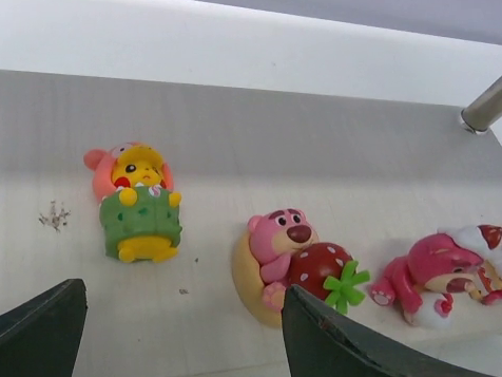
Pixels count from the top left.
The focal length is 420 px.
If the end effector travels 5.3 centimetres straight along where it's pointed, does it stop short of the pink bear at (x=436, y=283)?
No
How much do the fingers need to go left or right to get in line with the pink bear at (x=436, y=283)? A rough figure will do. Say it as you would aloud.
Right thirteen centimetres
